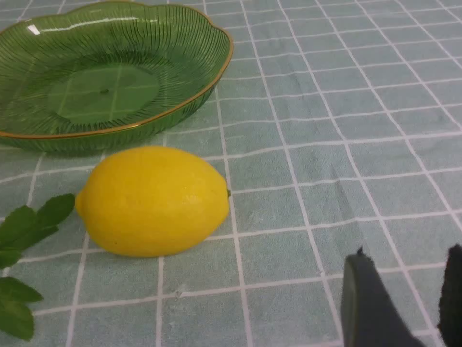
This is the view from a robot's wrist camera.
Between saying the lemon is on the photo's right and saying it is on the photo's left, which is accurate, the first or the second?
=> The second.
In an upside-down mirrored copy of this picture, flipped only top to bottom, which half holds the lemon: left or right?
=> Left.
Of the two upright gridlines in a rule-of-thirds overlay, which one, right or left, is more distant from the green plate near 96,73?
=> Right.
